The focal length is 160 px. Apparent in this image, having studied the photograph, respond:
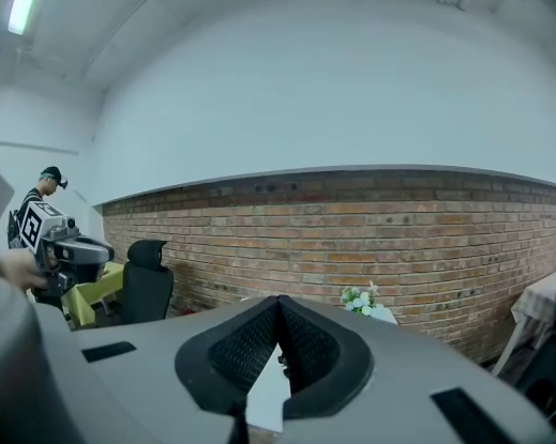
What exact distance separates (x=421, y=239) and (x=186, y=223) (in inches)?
53.58

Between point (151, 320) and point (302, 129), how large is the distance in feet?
3.966

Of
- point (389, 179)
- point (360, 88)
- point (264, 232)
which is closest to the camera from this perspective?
point (360, 88)

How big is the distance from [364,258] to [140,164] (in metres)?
1.556

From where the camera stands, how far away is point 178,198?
102.6cm

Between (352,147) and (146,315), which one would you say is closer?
(352,147)

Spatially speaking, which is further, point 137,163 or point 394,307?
point 137,163

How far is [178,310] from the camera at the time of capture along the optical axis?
113.2 centimetres

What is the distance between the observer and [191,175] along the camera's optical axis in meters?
0.794

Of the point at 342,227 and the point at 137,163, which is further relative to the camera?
the point at 137,163

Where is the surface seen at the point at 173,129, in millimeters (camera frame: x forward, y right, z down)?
(820, -654, -569)

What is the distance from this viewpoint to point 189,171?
797mm

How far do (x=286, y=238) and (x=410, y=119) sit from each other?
784 mm

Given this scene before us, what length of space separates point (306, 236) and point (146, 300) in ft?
3.162

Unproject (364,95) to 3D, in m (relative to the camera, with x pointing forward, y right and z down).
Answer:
(0.523, 0.363, -0.529)

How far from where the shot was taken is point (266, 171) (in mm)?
677

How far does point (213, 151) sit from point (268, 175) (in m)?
0.306

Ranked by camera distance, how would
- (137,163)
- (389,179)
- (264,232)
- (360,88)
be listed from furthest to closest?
(137,163) > (264,232) > (389,179) > (360,88)

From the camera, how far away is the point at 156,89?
0.872 meters

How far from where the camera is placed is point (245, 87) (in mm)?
665

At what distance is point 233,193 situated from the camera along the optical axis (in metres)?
0.891

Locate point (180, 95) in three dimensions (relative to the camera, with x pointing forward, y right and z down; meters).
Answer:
(0.793, -0.636, -0.817)

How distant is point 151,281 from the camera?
2.468ft
